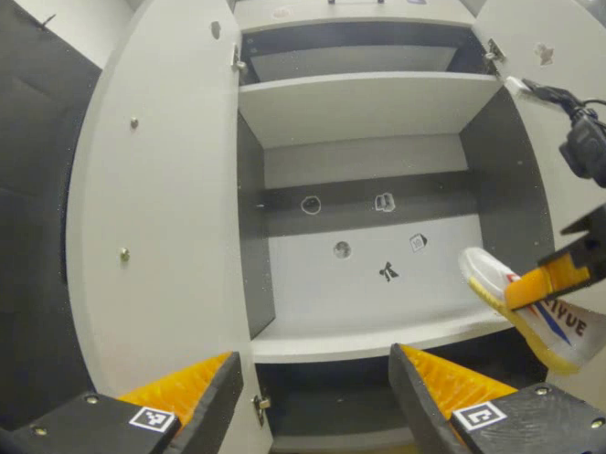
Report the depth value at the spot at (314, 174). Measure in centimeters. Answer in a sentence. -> The spot at (314, 174) has a depth from the camera of 63.4 cm.
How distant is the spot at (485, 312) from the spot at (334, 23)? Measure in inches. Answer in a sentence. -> The straight-line distance between the spot at (334, 23) and the spot at (485, 312) is 24.9 in.
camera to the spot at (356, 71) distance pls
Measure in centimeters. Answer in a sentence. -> The depth of the spot at (356, 71) is 57.6 cm.
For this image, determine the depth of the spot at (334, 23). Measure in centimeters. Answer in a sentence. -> The spot at (334, 23) sits 40.5 cm from the camera.
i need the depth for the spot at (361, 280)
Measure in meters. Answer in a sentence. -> The depth of the spot at (361, 280) is 0.592 m.
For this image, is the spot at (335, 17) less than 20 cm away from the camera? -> No
